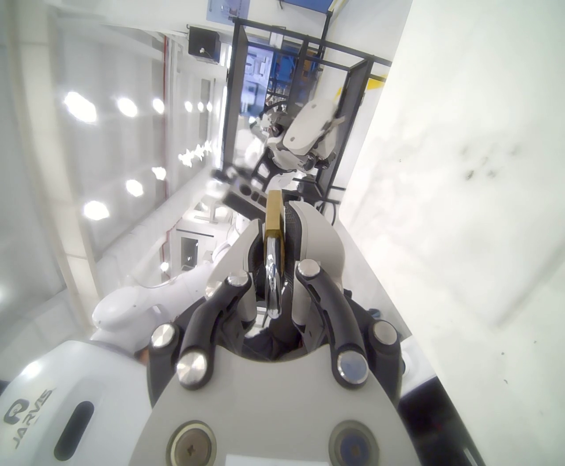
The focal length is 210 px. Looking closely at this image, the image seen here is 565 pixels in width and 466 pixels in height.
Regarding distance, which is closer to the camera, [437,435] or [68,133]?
[437,435]

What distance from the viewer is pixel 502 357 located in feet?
0.54

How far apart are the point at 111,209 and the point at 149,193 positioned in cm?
95.0

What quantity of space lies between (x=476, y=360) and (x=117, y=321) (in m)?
0.58

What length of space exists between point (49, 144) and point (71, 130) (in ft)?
1.68

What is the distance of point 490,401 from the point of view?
0.534 ft

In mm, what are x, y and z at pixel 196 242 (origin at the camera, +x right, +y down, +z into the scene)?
(-1925, 407, 4851)

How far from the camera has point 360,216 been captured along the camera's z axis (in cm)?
46.5

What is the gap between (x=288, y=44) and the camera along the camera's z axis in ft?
8.82

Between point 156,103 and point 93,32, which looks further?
point 156,103

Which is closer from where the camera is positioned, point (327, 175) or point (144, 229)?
point (327, 175)

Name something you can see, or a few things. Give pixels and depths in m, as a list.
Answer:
- padlock (273,214): 0.118 m

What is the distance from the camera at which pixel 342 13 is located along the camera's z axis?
2.41 m

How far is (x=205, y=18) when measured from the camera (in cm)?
273.5

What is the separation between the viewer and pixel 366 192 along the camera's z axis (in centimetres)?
45.5

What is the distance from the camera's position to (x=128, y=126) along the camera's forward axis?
342.9 centimetres

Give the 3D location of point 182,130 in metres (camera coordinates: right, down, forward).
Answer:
(-2.198, -2.114, 4.699)
